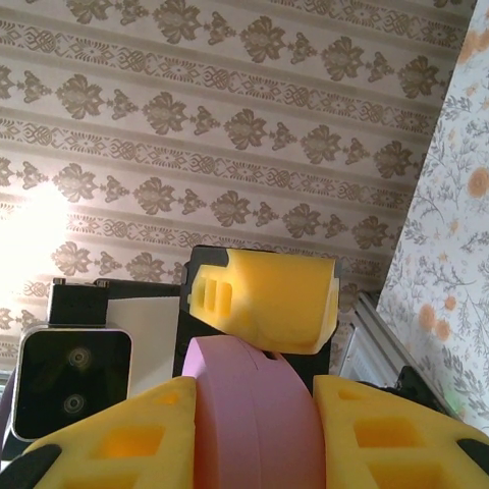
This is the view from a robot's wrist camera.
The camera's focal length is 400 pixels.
Right now, the pink case seen at (260, 438) is 18 millimetres from the gripper tips.
